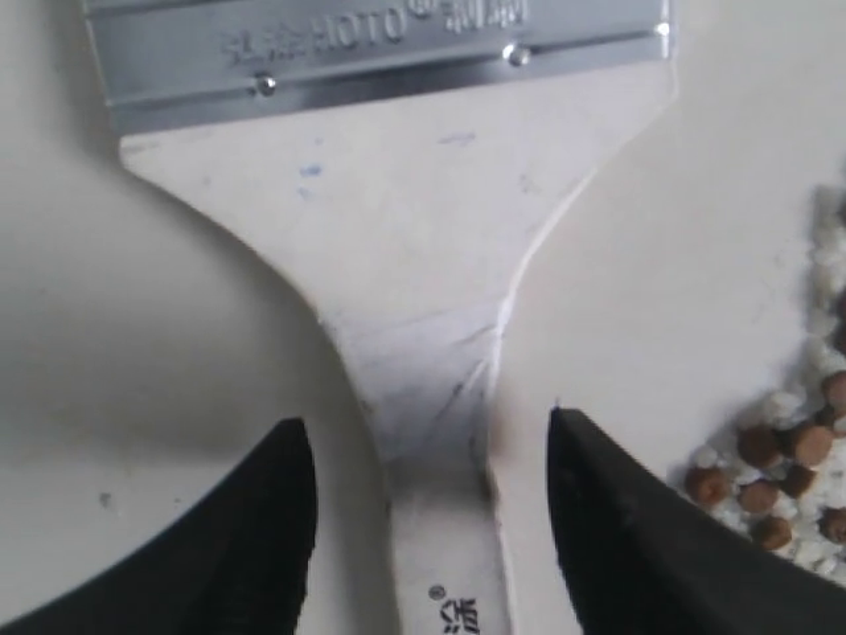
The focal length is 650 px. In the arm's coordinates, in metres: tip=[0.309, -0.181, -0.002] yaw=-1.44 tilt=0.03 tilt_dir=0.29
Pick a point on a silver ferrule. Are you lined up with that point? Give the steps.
Silver ferrule: at (382, 54)
Where the gripper would land: (429, 454)
Gap right in the picture ≈ -0.008 m
Gap up in the picture ≈ 0.070 m
Picture right, in the arm's axes = (cos(yaw), sin(yaw)) = (cos(-1.44), sin(-1.44)) = (0.130, -0.991)
Picture up, in the arm's axes = (-sin(yaw), cos(yaw)) = (0.991, 0.130)
Move = gap right × picture right + gap up × picture up = -0.008 × (0.130, -0.991) + 0.070 × (0.991, 0.130) = (0.068, 0.017) m
Target = tip + move = (0.309, -0.181) + (0.068, 0.017) = (0.377, -0.164) m
Distance to move = √(0.068² + 0.017²) = 0.070 m
Lined up (within 0.02 m)? 0.070 ≥ 0.02, so no
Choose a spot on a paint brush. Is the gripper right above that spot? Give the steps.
Paint brush: at (397, 238)
Where the gripper would land: (429, 454)
Gap right in the picture ≈ -0.006 m
Gap up in the picture ≈ 0.040 m
Picture right, in the arm's axes = (cos(yaw), sin(yaw)) = (cos(-1.44), sin(-1.44)) = (0.130, -0.991)
Picture up, in the arm's axes = (-sin(yaw), cos(yaw)) = (0.991, 0.130)
Move = gap right × picture right + gap up × picture up = -0.006 × (0.130, -0.991) + 0.040 × (0.991, 0.130) = (0.039, 0.011) m
Target = tip + move = (0.309, -0.181) + (0.039, 0.011) = (0.348, -0.170) m
Distance to move = √(0.039² + 0.011²) = 0.041 m
Lined up (within 0.02 m)? 0.041 ≥ 0.02, so no
